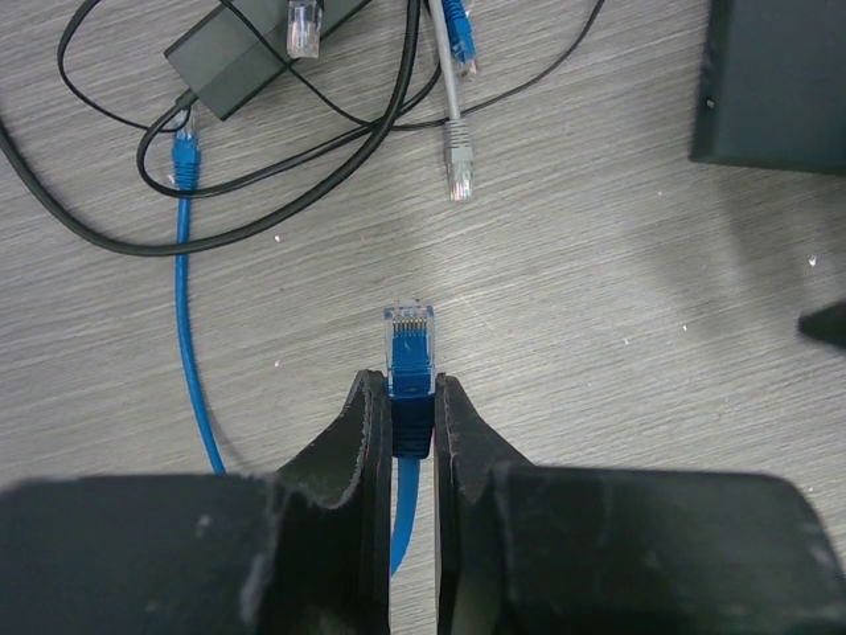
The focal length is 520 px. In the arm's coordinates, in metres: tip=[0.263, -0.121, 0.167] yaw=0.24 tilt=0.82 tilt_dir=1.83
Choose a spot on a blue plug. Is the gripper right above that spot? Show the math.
Blue plug: at (407, 341)
Spot straight below the gripper: (422, 337)
Offset right in the picture ≈ 0.000 m
Offset up in the picture ≈ 0.013 m
Picture right, in the arm's axes = (cos(yaw), sin(yaw)) = (cos(0.24), sin(0.24)) = (0.971, 0.238)
Picture up, in the arm's axes = (-sin(yaw), cos(yaw)) = (-0.238, 0.971)
Move = offset right × picture right + offset up × picture up = 0.000 × (0.971, 0.238) + 0.013 × (-0.238, 0.971) = (-0.003, 0.013) m
New position = tip + move = (0.263, -0.121) + (-0.003, 0.013) = (0.260, -0.108) m
Length of the move = √((-0.003)² + 0.013²) = 0.013 m
Lined up (within 0.02 m)? 0.013 < 0.02, so yes
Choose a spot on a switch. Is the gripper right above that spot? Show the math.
Switch: at (773, 80)
Spot straight below the gripper: (422, 337)
Offset right in the picture ≈ 0.181 m
Offset up in the picture ≈ 0.134 m
Picture right, in the arm's axes = (cos(yaw), sin(yaw)) = (cos(0.24), sin(0.24)) = (0.971, 0.238)
Picture up, in the arm's axes = (-sin(yaw), cos(yaw)) = (-0.238, 0.971)
Move = offset right × picture right + offset up × picture up = 0.181 × (0.971, 0.238) + 0.134 × (-0.238, 0.971) = (0.144, 0.173) m
New position = tip + move = (0.263, -0.121) + (0.144, 0.173) = (0.407, 0.052) m
Length of the move = √(0.144² + 0.173²) = 0.225 m
Lined up (within 0.02 m)? 0.225 ≥ 0.02, so no
